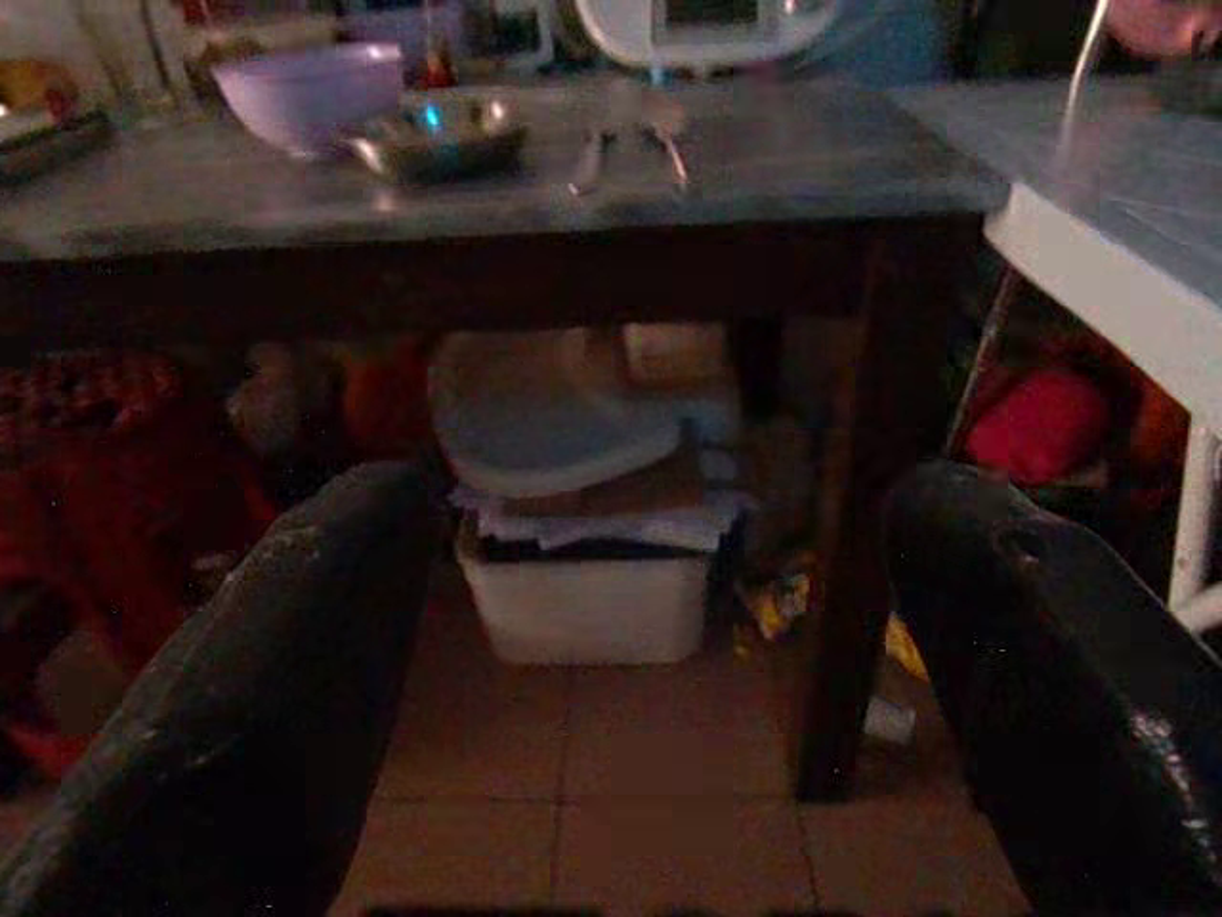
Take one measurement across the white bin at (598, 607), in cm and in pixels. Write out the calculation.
Physical size ≈ 30.1 cm
Endpoints: (473, 589), (703, 623)
Apparent size = √((703 − 473)² + (623 − 589)²) = 232 px
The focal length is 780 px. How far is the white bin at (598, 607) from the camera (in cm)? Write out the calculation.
Depth = focal length × physical size ÷ apparent size = 780 × 30.1 ÷ 232 = 101.2 cm
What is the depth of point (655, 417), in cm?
96.9
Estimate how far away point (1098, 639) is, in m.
0.063
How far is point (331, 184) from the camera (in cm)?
52.3
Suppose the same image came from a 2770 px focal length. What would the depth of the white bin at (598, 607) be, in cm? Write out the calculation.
Depth = focal length × physical size ÷ apparent size = 2770 × 30.1 ÷ 232 = 359.4 cm
